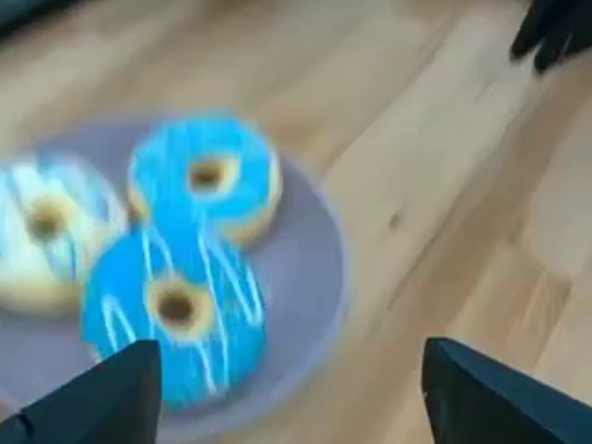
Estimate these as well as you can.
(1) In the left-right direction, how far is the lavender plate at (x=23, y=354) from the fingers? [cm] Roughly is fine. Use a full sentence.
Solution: The off-center distance of the lavender plate at (x=23, y=354) from the gripper centerline is 11cm left.
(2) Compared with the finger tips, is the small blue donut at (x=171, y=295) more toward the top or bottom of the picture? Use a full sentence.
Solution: The small blue donut at (x=171, y=295) is closer to the top edge than the finger tips.
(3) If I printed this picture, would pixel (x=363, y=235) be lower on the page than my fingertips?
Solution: No.
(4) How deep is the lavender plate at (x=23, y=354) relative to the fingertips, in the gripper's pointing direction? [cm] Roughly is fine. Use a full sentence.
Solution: Moving straight along its axis, the tool tip reaches the level of the lavender plate at (x=23, y=354) after 15cm.
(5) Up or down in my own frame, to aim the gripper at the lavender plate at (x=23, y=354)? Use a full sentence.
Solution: For pointing at the lavender plate at (x=23, y=354), the required vertical shift in the gripper's own frame is down.
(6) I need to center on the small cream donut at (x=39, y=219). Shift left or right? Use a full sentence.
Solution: To grasp the small cream donut at (x=39, y=219), the jaws have to slide left.
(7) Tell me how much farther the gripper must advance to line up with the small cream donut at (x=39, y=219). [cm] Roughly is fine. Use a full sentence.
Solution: Projected onto the approach axis, the distance from the fingertips to the small cream donut at (x=39, y=219) comes to 18cm.
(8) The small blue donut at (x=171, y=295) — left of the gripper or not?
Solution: yes
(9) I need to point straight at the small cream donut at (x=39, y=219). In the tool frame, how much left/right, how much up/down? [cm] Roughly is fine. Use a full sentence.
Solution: To line the gripper up with the small cream donut at (x=39, y=219) in its own frame, it should move 11cm left and 2cm down.
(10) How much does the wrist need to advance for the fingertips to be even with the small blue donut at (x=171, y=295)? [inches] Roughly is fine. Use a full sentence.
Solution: The remaining forward travel before the fingers are even with the small blue donut at (x=171, y=295) is 6in.
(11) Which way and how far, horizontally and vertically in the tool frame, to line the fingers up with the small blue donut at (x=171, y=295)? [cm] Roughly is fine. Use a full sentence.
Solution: The alignment correction needed for the small blue donut at (x=171, y=295) in the tool frame is 4cm left and 5cm down.
